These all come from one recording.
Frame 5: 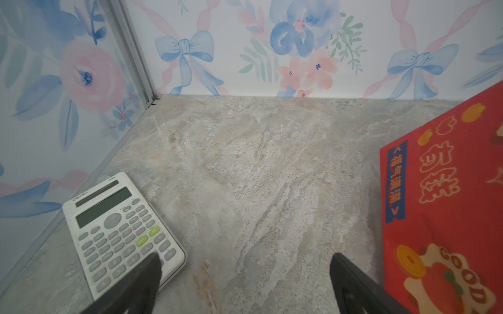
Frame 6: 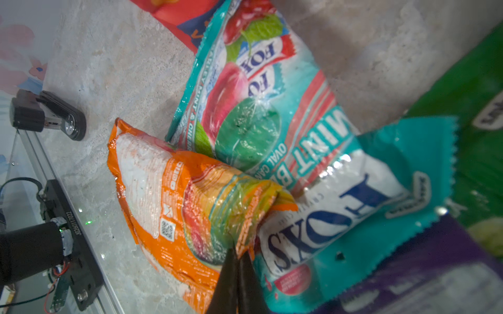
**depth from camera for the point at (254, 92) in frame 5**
About 486 millimetres

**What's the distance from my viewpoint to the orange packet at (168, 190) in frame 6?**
About 104 millimetres

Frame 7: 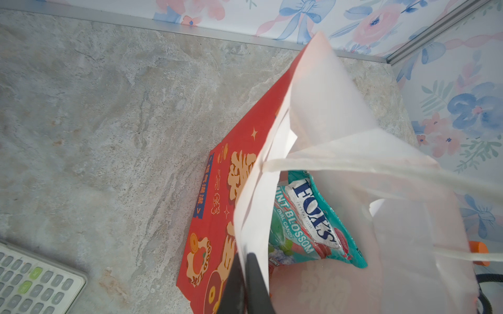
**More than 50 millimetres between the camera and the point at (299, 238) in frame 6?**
Yes

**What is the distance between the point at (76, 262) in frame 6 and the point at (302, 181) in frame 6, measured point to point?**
About 348 millimetres

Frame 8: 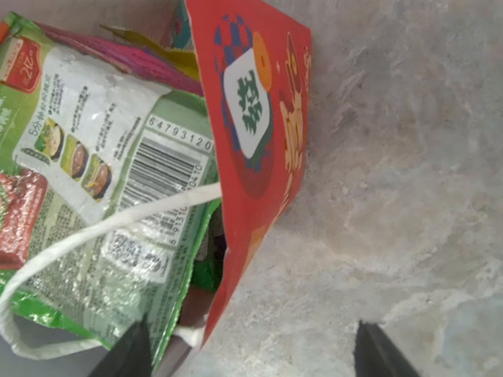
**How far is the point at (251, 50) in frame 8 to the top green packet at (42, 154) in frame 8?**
About 105 millimetres

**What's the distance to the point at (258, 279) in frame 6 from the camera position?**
About 70 millimetres

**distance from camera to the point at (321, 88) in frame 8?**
About 323 millimetres

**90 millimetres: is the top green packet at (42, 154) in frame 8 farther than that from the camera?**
Yes

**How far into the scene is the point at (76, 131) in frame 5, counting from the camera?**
About 316 millimetres

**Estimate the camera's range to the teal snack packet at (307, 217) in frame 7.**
About 190 millimetres

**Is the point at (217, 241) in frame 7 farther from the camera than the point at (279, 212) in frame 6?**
Yes

